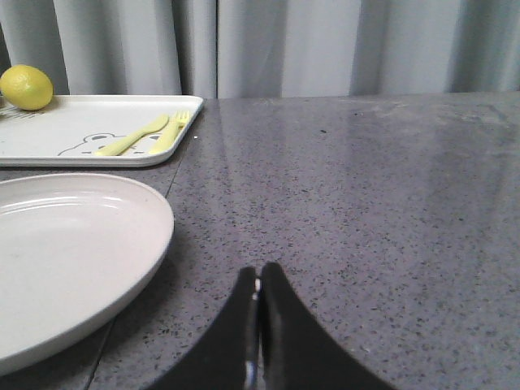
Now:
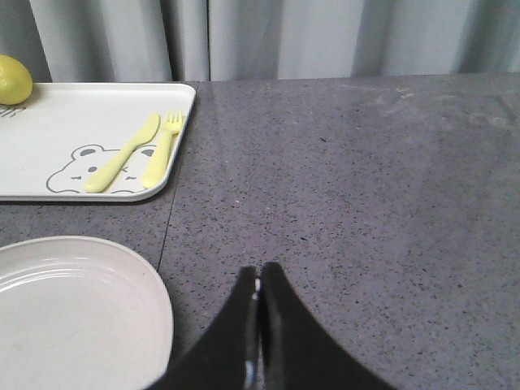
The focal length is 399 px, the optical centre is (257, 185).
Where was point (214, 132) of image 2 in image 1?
[219, 127]
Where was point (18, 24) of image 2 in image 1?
[44, 48]
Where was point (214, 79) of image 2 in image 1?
[220, 97]
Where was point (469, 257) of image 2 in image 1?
[469, 201]
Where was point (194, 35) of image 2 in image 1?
[204, 55]
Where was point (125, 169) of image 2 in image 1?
[133, 147]
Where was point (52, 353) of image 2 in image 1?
[50, 261]
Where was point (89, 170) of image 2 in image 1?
[99, 147]
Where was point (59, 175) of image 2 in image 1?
[71, 150]
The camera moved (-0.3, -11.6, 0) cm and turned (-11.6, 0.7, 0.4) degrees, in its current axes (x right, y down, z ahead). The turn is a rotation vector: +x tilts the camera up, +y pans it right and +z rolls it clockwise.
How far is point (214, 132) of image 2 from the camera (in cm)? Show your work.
In image 1: (219, 127)
Lens distortion: small
Corrected for the turn = (219, 127) rotated by (11.6, -0.7, -0.4) degrees = (211, 41)
Shift in y = 41 - 132 = -91 px
Pixels from centre = 41 - 185 = -144 px
Depth = (focal length × move down - pixels from centre × move ahead) / shift = (399 × (-11.6) - (-144) × 0) / (-91) = (-4628.4 - 0) / (-91) = -4628.4 / (-91) = 50.9 cm
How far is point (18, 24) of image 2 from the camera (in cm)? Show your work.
In image 1: (44, 48)
Lens distortion: small
Corrected for the turn = (44, 48) rotated by (11.6, -0.7, -0.4) degrees = (15, -50)
Shift in y = -50 - 24 = -74 px
Pixels from centre = -50 - 185 = -235 px
Depth = (focal length × move down - pixels from centre × move ahead) / shift = (399 × (-11.6) - (-235) × 0) / (-74) = (-4628.4 - 0) / (-74) = -4628.4 / (-74) = 62.5 cm
